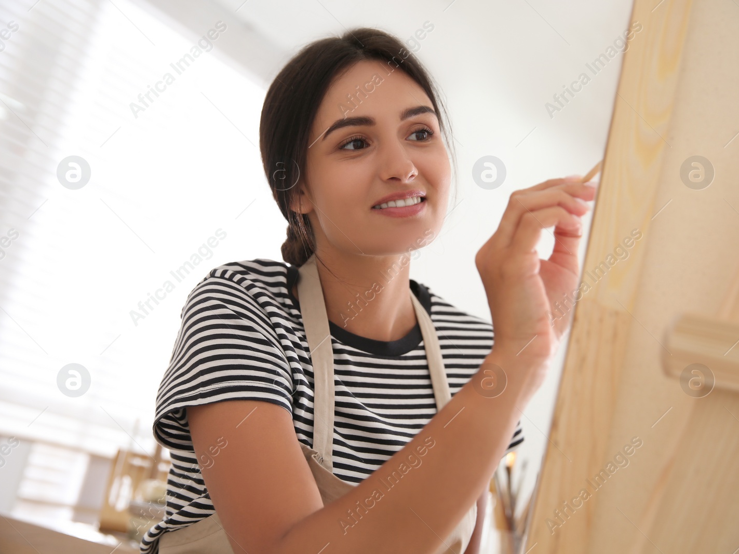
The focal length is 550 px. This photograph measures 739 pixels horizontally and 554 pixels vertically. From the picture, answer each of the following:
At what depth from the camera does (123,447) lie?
1.30 meters

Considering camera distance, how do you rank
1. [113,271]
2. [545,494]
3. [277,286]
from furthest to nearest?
[113,271]
[277,286]
[545,494]

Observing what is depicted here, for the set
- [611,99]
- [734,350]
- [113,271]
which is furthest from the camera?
[113,271]

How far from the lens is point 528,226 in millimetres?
361

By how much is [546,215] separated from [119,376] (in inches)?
46.4

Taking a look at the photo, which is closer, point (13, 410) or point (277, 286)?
point (277, 286)

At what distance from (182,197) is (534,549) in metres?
1.17

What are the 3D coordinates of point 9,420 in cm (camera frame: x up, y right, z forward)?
(-30, -75, 118)

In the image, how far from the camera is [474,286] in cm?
101

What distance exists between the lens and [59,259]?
121 centimetres

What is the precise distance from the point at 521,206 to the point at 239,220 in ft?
3.54

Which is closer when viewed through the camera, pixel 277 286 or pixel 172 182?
pixel 277 286

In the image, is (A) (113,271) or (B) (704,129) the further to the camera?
(A) (113,271)

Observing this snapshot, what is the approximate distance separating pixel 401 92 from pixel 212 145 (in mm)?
900

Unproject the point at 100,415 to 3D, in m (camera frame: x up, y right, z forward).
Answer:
(-0.32, -0.62, 1.29)

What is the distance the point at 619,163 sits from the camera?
0.37 m

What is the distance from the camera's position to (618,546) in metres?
0.37

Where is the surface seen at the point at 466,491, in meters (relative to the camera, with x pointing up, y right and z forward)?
(-0.14, 0.06, 0.35)

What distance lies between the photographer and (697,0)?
39 centimetres

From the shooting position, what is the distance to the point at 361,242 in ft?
1.69

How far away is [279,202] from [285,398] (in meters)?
0.24

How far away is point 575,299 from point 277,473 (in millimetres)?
235

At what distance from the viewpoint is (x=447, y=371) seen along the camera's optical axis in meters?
0.61
